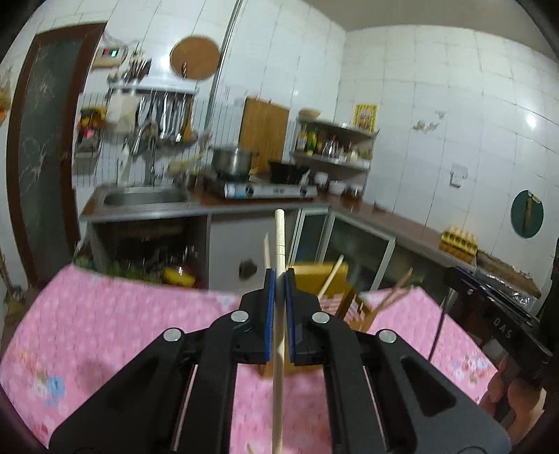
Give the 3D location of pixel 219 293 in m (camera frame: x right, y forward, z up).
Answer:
(-0.132, 0.445, -0.156)

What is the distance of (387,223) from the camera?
131.8 cm

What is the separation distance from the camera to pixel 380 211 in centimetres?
163.7

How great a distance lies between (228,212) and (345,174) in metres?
1.39

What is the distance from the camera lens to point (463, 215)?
4.006 ft

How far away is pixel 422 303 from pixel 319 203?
1.04 meters

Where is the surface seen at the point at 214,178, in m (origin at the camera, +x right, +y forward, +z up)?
(-0.378, 1.207, 0.260)

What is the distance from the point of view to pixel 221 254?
1.17 metres

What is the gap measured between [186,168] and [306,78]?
4.495 feet

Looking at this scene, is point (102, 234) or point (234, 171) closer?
point (102, 234)

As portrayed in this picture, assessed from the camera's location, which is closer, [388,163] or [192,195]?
[192,195]

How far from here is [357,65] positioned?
1.73m

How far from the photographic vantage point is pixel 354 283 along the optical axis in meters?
1.46

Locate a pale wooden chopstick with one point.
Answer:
(278, 231)

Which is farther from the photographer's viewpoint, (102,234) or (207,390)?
(102,234)

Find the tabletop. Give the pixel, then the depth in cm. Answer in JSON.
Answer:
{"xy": [105, 314], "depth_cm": 27.7}

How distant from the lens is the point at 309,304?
8.9cm

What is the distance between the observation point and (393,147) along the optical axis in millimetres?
1638

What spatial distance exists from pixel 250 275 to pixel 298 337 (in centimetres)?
136.2
